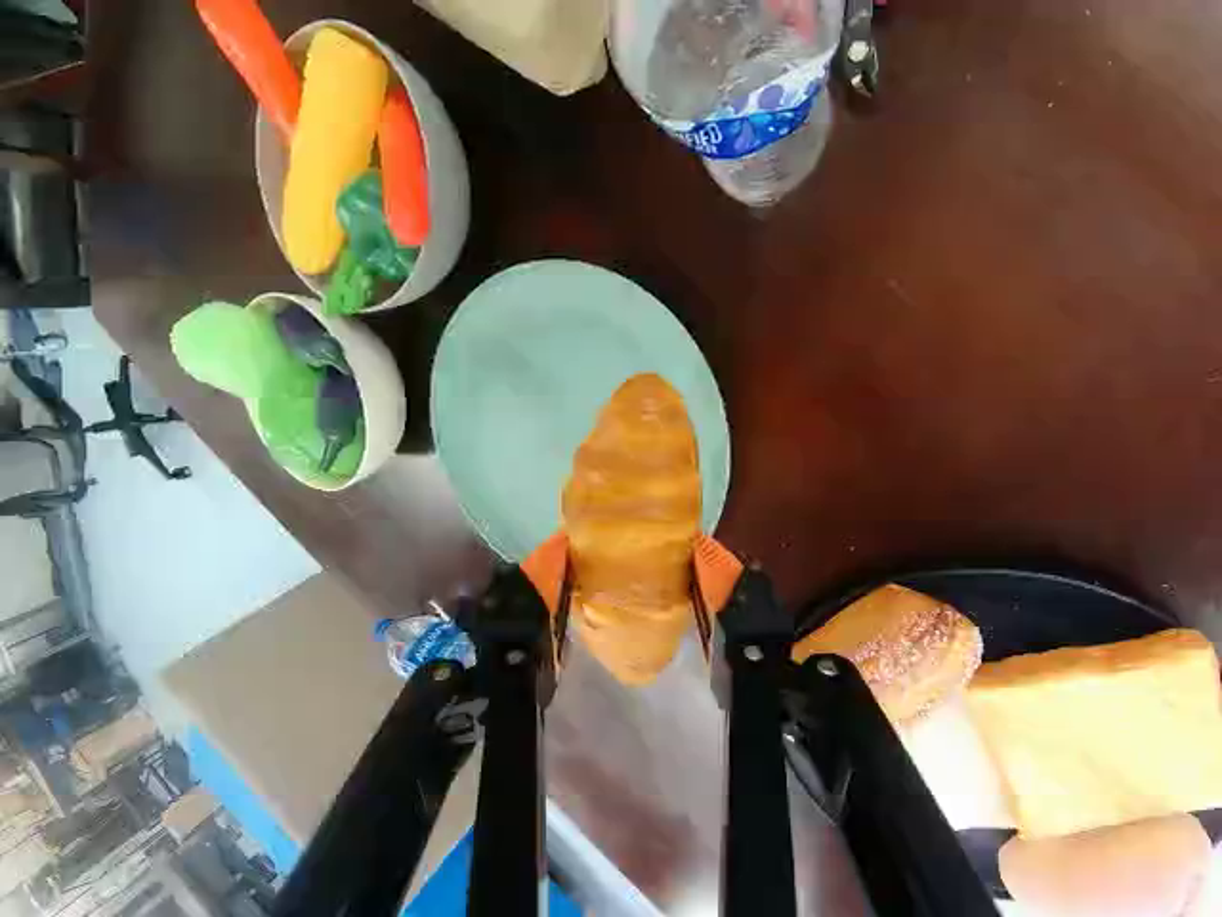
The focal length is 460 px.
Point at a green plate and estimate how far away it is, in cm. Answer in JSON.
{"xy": [537, 348], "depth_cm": 33.7}
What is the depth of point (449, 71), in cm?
30.6
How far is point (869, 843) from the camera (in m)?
0.093
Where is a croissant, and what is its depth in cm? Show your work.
Location: (631, 505)
Opposite edges: (566, 529), (697, 529)
Size in the image = 697 - 566 = 131 px
Actual size ~ 4.8 cm
Depth = focal length * actual size / size in the image = 460 * 4.8 / 131 = 16.9 cm
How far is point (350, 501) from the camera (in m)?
0.500
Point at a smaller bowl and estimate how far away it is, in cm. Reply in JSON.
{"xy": [443, 148], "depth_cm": 27.3}
